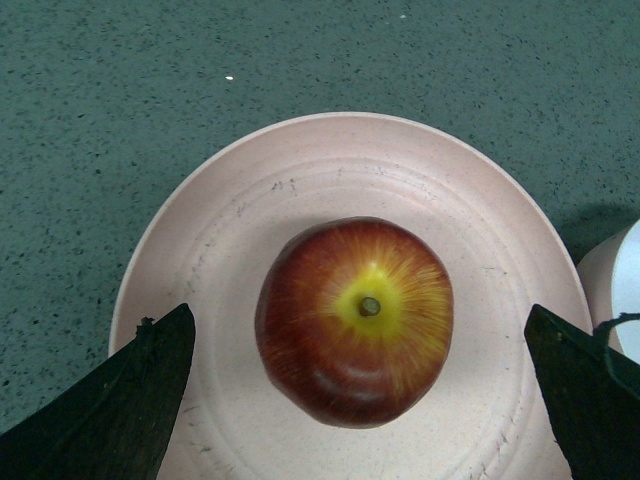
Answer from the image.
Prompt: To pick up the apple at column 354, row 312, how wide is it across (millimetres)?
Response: 69 mm.

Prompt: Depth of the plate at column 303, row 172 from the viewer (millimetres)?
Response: 211 mm.

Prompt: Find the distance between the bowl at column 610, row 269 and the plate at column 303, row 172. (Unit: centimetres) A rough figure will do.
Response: 16 cm.

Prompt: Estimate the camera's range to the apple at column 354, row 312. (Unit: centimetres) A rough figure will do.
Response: 13 cm.

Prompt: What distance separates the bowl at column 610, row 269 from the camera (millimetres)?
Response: 191 mm.

